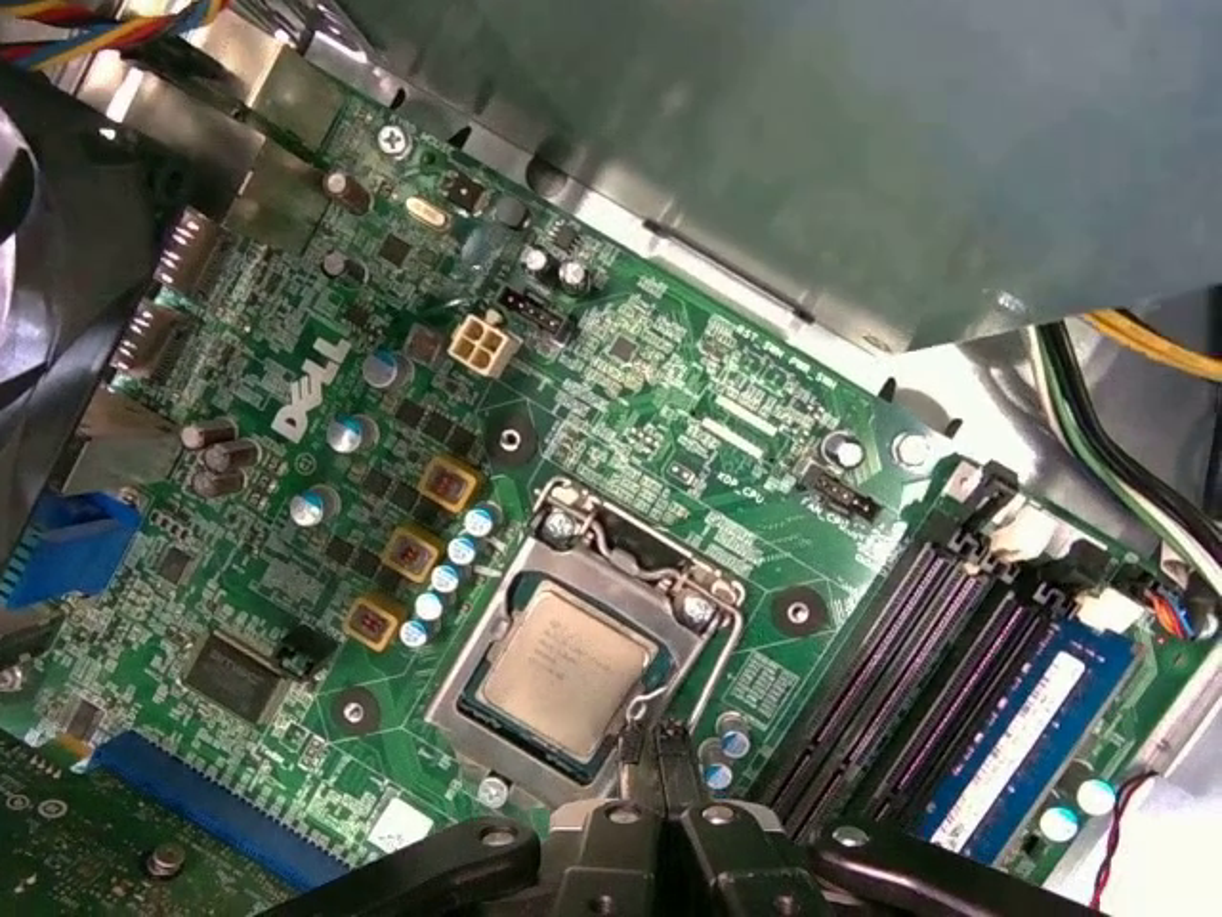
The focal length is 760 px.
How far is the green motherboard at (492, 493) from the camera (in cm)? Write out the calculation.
Actual size ≈ 15.9 cm
Endpoints: (298, 834), (629, 255)
Apparent size = sqrt((629 - 298)^2 + (834 - 255)^2) = 667 px
Distance = focal length * actual size / apparent size = 760 * 15.9 / 667 = 18.1 cm
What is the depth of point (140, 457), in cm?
16.4
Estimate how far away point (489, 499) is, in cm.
17.3
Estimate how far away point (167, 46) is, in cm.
12.8
